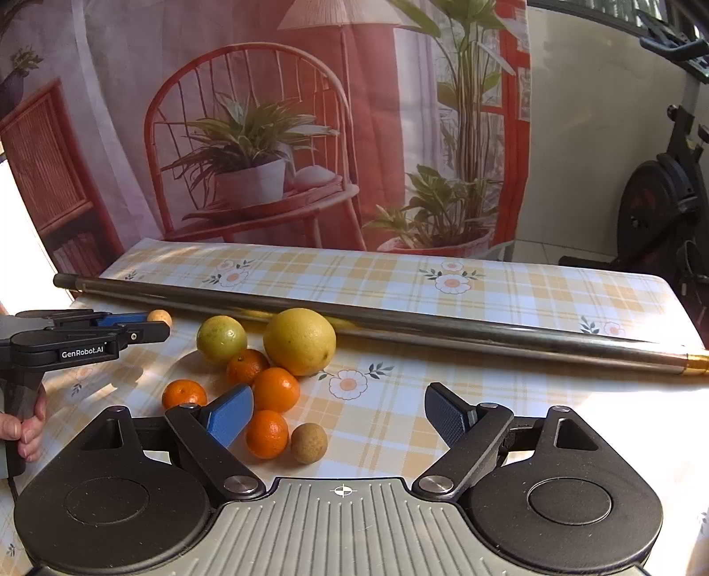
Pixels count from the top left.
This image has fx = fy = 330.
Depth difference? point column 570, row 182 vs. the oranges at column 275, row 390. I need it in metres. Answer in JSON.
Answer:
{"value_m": 0.722}
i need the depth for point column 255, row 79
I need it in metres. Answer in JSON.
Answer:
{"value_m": 0.483}
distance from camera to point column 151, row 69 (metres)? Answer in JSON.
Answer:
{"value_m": 0.404}
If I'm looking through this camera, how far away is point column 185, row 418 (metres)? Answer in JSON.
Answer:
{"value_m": 0.083}
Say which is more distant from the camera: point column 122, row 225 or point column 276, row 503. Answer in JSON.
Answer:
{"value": "point column 122, row 225"}
